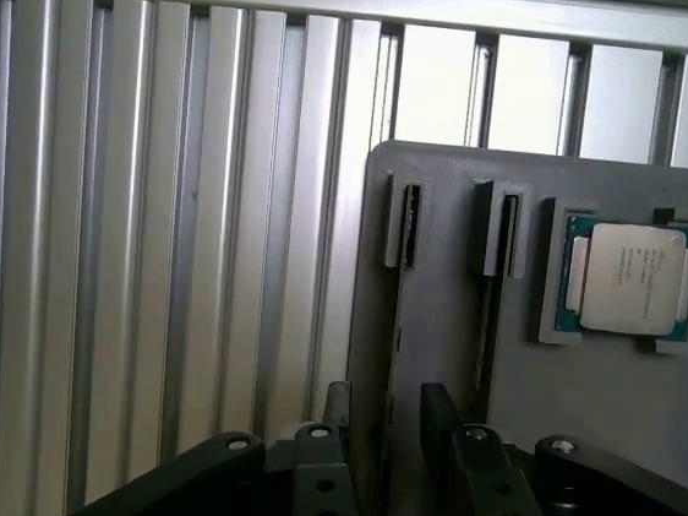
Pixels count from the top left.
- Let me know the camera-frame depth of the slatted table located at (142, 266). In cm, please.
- about 20.7 cm
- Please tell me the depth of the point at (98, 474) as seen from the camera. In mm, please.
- about 211 mm
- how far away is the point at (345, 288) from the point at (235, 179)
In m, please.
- about 0.066 m
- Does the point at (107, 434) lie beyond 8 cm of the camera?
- yes
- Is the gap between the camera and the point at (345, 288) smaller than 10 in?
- yes
